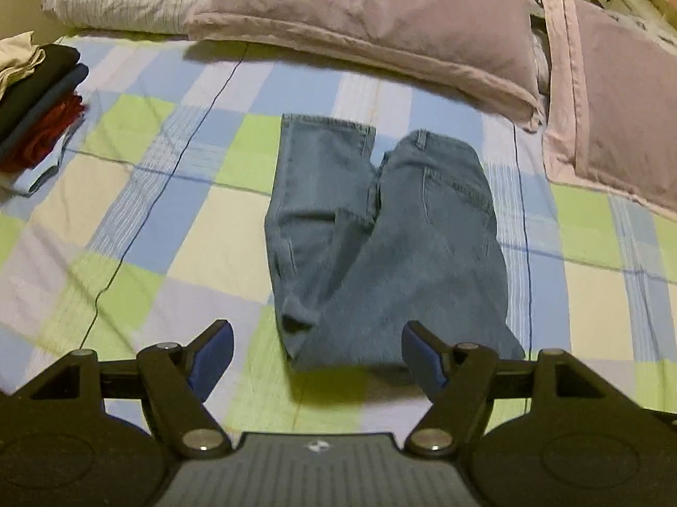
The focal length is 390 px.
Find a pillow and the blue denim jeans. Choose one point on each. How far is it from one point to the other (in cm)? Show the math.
Pillow: pixel (437, 15), depth ≈ 66.1 cm
Blue denim jeans: pixel (370, 249), depth ≈ 40.0 cm
Gap in the image plane ≈ 48.0 cm
Depth gap = 66.1 - 40.0 = 26.1 cm
Total distance = √(gap in the image plane² + depth gap²) = √(48.0² + 26.1²) = 54.6 cm
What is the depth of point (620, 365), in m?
0.446
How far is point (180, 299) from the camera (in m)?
0.490
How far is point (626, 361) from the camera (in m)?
0.449
